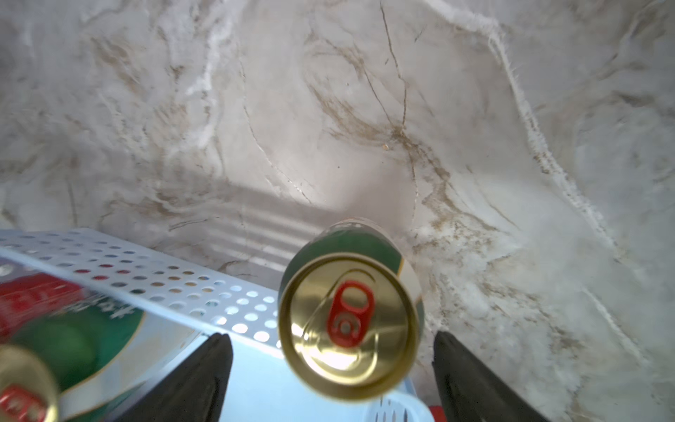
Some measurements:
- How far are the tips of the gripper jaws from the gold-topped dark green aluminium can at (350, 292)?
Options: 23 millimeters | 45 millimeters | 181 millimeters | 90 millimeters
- 23 millimeters
